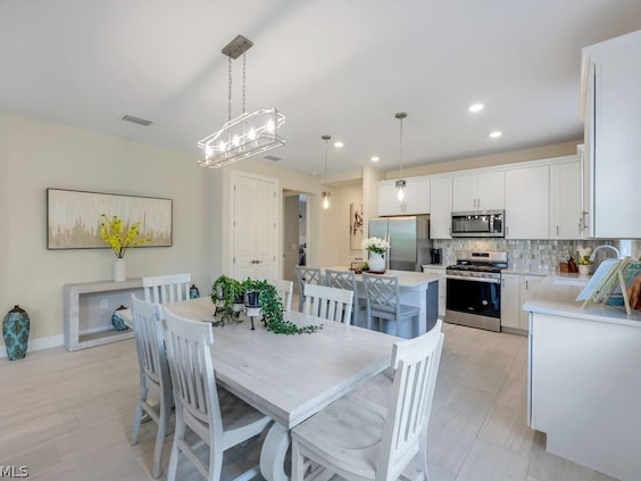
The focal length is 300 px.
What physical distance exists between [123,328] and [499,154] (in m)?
6.02

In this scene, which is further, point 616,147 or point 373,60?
point 373,60

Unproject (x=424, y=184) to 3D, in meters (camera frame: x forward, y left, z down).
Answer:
(5.26, -1.77, -0.95)

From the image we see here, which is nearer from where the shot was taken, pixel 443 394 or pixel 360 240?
pixel 443 394

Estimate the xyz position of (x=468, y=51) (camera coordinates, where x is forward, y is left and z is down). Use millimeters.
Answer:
(2197, -1051, -1342)

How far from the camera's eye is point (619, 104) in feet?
5.38

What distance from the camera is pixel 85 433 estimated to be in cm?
201

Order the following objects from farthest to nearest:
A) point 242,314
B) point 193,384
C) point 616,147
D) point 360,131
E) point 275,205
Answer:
point 275,205, point 360,131, point 242,314, point 616,147, point 193,384

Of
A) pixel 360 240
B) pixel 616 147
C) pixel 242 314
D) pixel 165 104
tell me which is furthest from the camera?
pixel 360 240

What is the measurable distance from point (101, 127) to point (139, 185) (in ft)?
2.77

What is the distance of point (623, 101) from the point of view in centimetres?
163

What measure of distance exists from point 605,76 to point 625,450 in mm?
2021

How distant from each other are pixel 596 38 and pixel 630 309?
1.75 meters

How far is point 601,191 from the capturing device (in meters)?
1.69

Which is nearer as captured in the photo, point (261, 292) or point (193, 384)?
point (193, 384)

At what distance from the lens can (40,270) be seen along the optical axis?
11.3 ft

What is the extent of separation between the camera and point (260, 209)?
5.42 m

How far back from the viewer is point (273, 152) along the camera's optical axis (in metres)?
4.76

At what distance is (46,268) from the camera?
3.47 metres

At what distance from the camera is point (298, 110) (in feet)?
10.4

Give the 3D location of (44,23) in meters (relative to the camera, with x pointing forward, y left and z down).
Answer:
(1.87, 1.75, -1.38)

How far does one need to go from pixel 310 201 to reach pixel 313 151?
1969 millimetres

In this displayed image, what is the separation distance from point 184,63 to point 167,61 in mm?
123
